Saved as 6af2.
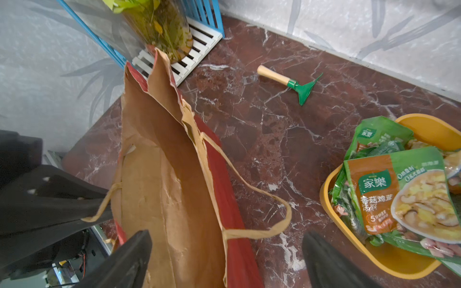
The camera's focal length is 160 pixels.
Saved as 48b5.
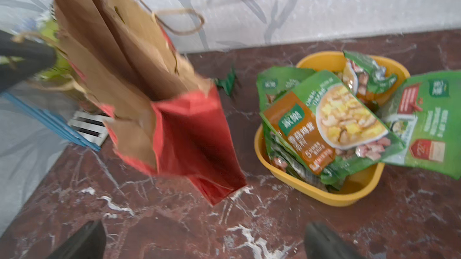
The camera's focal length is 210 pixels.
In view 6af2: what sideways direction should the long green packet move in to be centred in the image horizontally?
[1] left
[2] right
1
